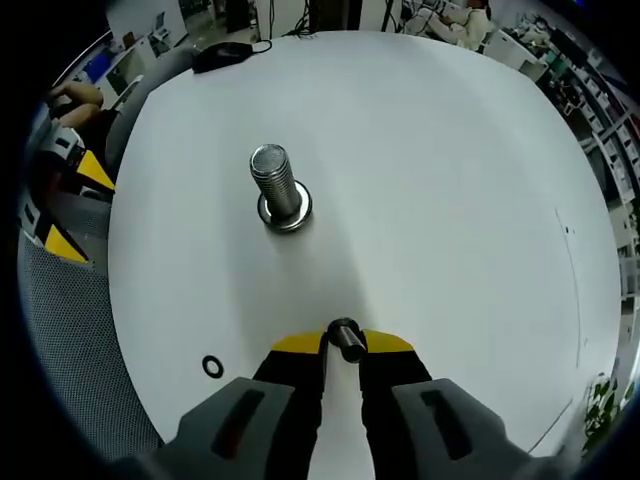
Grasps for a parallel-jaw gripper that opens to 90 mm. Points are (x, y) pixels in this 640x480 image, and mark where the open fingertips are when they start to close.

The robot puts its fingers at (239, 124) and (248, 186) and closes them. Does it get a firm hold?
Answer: No

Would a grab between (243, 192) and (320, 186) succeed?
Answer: Yes

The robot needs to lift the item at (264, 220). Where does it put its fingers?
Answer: [[247, 206], [312, 178]]

